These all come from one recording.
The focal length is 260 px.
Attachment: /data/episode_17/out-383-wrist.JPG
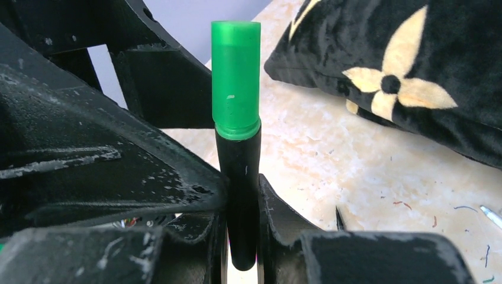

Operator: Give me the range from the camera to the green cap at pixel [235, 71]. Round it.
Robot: About 7 cm
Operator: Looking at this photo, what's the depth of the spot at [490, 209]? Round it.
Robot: About 30 cm
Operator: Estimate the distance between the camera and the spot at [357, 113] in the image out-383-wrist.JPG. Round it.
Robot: About 43 cm
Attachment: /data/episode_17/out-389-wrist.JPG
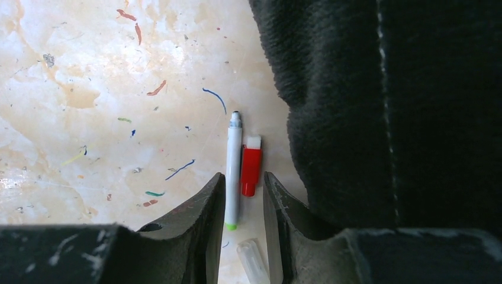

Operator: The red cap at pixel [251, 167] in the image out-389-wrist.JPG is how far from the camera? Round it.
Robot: About 17 cm
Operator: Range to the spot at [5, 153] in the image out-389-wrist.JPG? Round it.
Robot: About 16 cm
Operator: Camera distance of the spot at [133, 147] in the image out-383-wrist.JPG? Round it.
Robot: About 7 cm
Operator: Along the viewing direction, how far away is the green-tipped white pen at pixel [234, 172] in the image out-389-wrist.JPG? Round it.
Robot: About 17 cm
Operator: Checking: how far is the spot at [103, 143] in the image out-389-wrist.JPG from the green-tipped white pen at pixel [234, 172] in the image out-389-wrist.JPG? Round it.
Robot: About 9 cm
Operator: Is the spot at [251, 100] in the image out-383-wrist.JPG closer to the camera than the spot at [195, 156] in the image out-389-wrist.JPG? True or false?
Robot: True
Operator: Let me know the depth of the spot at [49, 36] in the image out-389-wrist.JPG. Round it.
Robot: About 15 cm
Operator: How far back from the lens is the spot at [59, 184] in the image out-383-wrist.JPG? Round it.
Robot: About 8 cm
